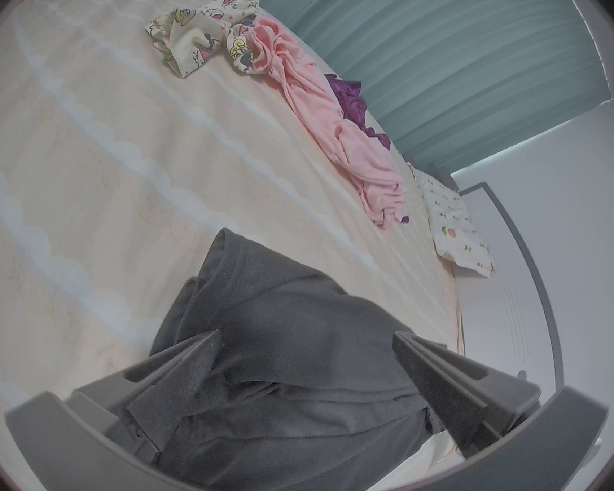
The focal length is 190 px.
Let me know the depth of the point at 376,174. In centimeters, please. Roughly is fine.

About 28 cm

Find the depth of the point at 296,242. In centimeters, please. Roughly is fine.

About 17 cm

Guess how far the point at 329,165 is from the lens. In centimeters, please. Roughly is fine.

About 26 cm

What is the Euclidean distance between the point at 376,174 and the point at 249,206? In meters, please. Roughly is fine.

About 0.22 m

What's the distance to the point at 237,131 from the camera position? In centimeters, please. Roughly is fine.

About 16 cm

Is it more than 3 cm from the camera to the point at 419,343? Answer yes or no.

Yes

